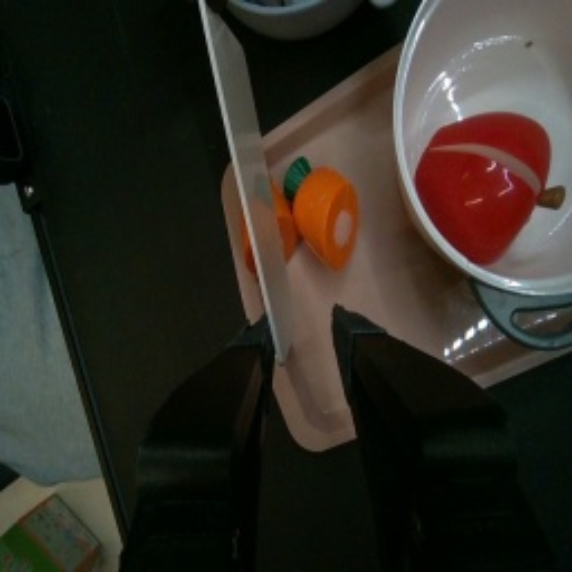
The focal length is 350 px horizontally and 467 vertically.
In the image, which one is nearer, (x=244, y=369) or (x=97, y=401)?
(x=244, y=369)

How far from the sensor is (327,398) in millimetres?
242

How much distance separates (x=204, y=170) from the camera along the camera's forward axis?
262 millimetres

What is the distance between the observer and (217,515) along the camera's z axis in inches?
2.78

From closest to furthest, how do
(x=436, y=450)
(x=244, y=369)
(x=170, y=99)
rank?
(x=436, y=450) < (x=244, y=369) < (x=170, y=99)

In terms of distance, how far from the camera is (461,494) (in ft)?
0.231

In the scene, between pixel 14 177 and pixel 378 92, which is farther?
pixel 14 177

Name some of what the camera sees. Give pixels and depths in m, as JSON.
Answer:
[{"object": "pink board", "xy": [376, 293], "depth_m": 0.230}]

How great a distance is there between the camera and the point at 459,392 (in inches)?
3.17

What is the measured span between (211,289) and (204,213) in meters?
0.043

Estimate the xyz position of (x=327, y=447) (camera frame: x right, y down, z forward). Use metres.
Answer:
(0.026, 0.083, 0.237)

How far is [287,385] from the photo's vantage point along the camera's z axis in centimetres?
24.0

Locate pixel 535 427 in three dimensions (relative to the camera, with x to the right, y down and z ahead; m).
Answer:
(0.150, 0.065, 0.211)

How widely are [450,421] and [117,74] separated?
308 millimetres

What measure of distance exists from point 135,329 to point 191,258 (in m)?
0.066

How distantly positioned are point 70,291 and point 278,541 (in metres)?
0.229

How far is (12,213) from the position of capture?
1.138ft

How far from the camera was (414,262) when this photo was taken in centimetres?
22.4
